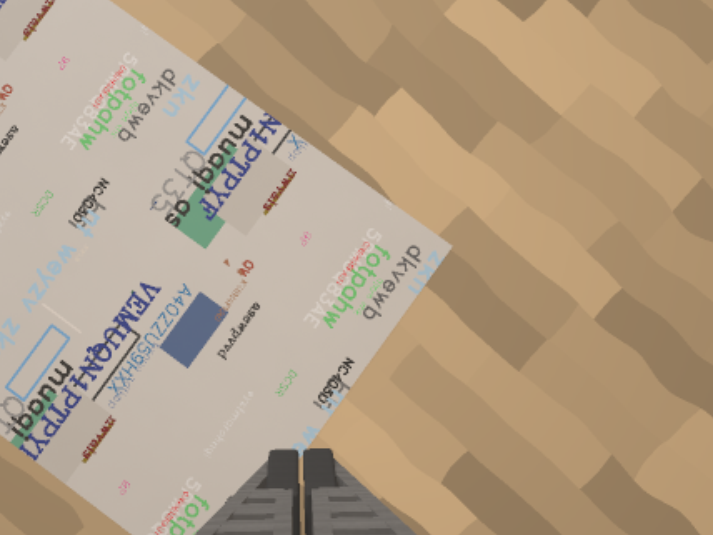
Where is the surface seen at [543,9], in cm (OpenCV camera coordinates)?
(9.4, -13.1, 29.2)

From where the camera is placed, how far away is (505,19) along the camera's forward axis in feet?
0.95

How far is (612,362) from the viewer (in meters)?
0.29

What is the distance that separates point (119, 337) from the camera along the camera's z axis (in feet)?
0.88

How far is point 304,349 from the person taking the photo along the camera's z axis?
27.8 cm

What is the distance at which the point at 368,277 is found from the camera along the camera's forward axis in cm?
28.2

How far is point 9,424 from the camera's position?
26.3cm

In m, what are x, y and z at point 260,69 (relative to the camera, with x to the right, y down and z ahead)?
(-0.049, -0.101, 0.278)

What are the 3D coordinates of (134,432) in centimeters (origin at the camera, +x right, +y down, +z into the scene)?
(-11.2, 8.2, 26.9)

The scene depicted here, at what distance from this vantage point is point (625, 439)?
29.4 centimetres

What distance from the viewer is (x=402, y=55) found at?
285 millimetres

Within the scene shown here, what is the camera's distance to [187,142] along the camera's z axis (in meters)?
0.27
